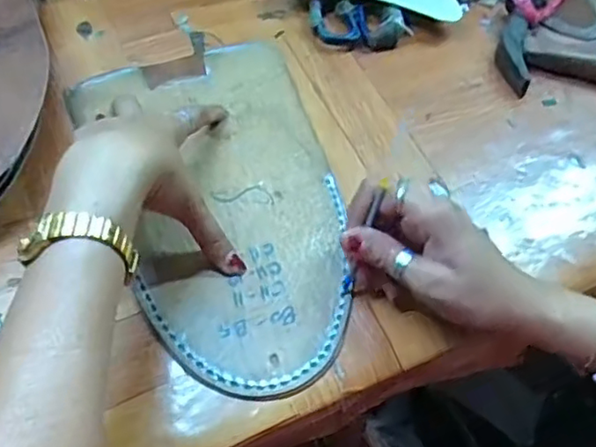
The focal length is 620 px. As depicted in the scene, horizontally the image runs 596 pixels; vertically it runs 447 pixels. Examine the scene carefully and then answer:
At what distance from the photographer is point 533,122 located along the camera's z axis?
51.0 cm

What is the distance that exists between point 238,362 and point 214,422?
3.7cm

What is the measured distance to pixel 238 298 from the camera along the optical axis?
39.9 cm

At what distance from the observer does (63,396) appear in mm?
256

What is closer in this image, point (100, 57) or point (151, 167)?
point (151, 167)

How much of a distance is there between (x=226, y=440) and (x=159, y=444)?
38 mm

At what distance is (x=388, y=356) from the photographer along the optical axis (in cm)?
38.6

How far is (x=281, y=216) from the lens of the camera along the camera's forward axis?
0.435 meters

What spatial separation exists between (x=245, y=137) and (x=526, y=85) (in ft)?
0.786

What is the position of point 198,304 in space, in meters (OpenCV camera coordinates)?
(-0.064, 0.052, 0.394)

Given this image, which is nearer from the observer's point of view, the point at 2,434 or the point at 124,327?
the point at 2,434

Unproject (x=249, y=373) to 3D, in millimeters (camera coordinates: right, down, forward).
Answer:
(-29, 90, 372)

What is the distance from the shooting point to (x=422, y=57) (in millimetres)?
549

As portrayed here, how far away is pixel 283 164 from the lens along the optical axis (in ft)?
1.514

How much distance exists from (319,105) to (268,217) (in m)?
0.122

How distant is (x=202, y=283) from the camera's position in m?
0.403

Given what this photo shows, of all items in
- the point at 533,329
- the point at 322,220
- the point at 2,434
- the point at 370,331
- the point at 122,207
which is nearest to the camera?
the point at 2,434

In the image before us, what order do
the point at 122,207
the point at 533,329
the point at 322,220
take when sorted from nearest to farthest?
the point at 122,207 → the point at 533,329 → the point at 322,220

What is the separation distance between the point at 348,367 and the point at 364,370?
0.010 m

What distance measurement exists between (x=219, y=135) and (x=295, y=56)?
0.374 ft

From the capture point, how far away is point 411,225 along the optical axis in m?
0.366

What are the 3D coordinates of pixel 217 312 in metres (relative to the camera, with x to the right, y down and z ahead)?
(-0.051, 0.057, 0.392)
